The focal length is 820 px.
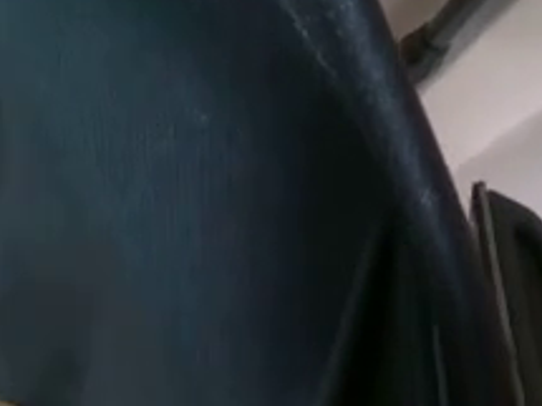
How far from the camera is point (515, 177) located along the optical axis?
3.200ft

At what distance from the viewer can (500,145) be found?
969 mm

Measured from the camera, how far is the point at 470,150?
1.03 meters

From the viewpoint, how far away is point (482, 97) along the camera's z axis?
92.7 centimetres
